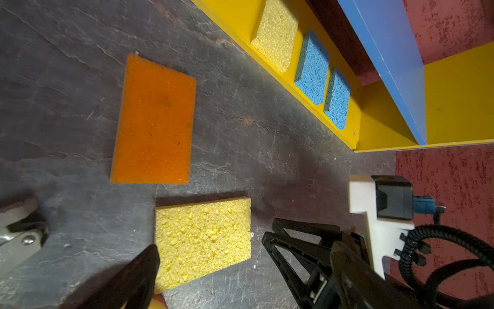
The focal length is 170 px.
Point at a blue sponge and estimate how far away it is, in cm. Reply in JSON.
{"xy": [311, 76], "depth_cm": 33.7}
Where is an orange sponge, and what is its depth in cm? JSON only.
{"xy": [151, 156], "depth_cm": 17.1}
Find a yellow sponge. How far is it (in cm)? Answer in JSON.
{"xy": [203, 233], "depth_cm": 20.3}
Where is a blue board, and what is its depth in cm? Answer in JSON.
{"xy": [378, 18], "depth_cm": 22.9}
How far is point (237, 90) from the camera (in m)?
0.264
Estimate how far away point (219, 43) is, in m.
0.251
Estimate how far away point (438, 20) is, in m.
0.385
